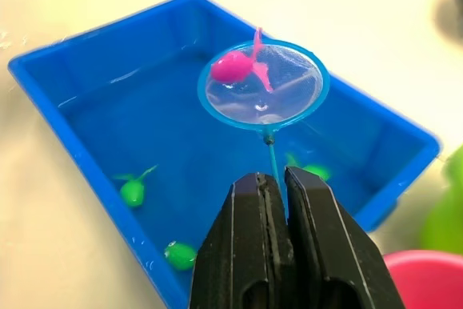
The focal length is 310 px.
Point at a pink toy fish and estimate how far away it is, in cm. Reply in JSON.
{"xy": [235, 66], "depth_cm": 18.6}
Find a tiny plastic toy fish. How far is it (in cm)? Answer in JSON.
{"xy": [132, 190], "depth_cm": 26.0}
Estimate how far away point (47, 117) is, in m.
0.244
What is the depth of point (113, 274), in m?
0.234
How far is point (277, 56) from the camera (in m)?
0.188
